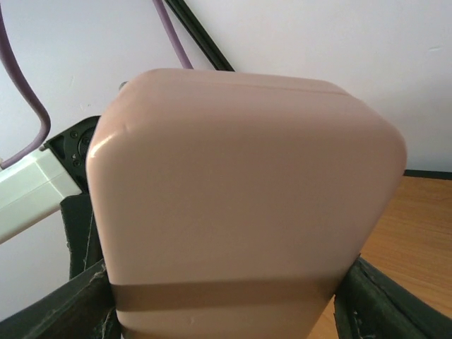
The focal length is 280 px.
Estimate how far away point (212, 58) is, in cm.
70.4
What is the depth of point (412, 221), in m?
0.391
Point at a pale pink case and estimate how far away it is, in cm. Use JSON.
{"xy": [242, 188], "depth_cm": 6.3}
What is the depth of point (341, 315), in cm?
9.0
